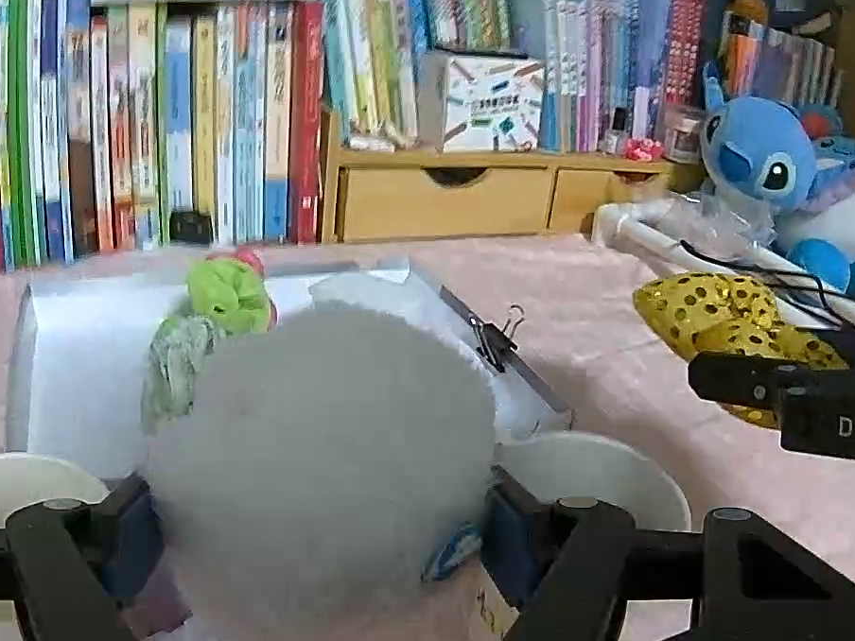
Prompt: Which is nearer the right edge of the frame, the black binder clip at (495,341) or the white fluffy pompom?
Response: the black binder clip

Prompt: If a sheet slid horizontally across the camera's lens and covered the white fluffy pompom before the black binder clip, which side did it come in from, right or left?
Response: left

